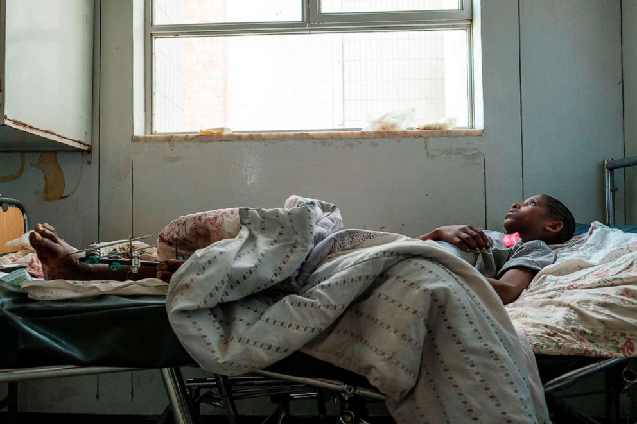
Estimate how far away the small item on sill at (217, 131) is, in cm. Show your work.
Endpoints: (198, 131), (232, 130)
Actual size: about 15.0 cm
Size in the image = sqrt((232 - 198)^2 + (131 - 130)^2) = 34 px
Focal length: about 440 px
Distance = focal length * actual size / size in the image = 440 * 15.0 / 34 = 194.1 cm
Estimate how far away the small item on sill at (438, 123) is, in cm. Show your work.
Endpoints: (415, 128), (456, 120)
Actual size: about 18.2 cm
Size in the image = sqrt((456 - 415)^2 + (128 - 120)^2) = 42 px
Distance = focal length * actual size / size in the image = 440 * 18.2 / 42 = 190.7 cm
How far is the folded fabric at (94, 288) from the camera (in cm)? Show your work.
Endpoints: (21, 290), (168, 287)
Actual size: about 28.4 cm
Size in the image = sqrt((168 - 21)^2 + (290 - 287)^2) = 147 px
Distance = focal length * actual size / size in the image = 440 * 28.4 / 147 = 85.0 cm
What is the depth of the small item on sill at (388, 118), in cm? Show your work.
Endpoints: (361, 128), (413, 120)
Actual size: about 23.4 cm
Size in the image = sqrt((413 - 361)^2 + (128 - 120)^2) = 53 px
Distance = focal length * actual size / size in the image = 440 * 23.4 / 53 = 194.3 cm
